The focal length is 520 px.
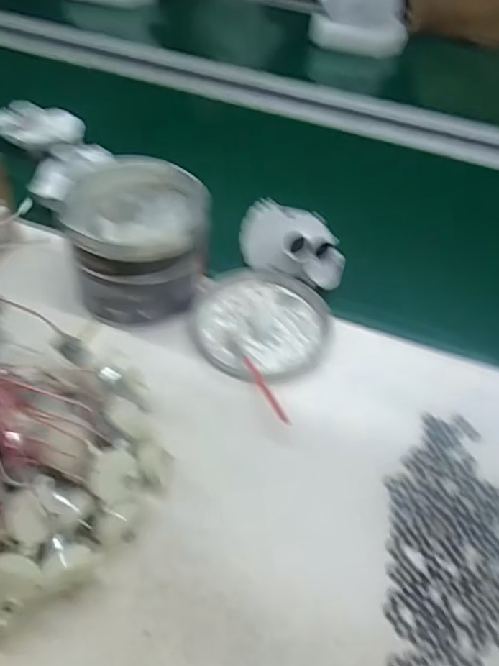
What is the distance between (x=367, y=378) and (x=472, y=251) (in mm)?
817

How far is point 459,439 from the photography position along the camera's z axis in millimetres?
436

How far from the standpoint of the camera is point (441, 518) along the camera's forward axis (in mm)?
389

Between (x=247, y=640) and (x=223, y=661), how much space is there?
19 millimetres

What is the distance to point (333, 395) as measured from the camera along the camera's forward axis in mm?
450

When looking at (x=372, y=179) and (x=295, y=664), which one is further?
(x=372, y=179)

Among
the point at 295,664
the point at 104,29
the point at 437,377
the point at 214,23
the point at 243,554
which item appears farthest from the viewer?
the point at 214,23

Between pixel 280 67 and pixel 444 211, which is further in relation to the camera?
pixel 280 67

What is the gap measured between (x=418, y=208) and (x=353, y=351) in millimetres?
784

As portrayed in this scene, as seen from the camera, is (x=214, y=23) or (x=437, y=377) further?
(x=214, y=23)

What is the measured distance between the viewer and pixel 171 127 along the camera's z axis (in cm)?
102.4

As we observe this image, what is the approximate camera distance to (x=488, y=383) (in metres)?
0.461

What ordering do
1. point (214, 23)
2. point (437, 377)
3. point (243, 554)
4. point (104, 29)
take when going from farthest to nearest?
point (214, 23) → point (104, 29) → point (437, 377) → point (243, 554)

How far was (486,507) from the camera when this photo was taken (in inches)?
15.62

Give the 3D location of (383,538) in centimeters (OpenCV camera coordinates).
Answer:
(9.6, 14.7, 37.2)

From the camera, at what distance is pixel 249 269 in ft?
1.815

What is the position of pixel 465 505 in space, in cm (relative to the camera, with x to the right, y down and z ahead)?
(16.4, 13.1, 39.6)

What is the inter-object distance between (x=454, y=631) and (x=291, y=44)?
1556mm

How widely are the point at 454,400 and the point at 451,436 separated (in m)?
0.034

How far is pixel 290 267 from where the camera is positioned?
0.545 m

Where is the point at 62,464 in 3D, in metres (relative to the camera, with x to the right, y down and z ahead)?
(-0.121, 0.085, 0.339)

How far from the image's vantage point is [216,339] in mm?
486
